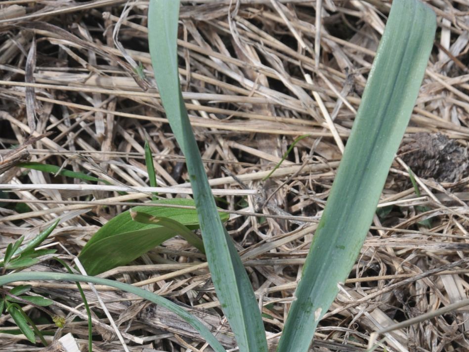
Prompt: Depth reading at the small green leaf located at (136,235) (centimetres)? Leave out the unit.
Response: 30.3

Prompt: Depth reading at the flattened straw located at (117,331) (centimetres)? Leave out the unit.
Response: 30.1

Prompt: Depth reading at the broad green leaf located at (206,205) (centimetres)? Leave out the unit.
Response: 24.9

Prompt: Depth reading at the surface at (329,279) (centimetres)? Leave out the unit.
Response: 25.6

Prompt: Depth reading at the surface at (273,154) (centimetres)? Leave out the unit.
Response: 36.5

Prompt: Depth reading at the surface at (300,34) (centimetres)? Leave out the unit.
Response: 38.7

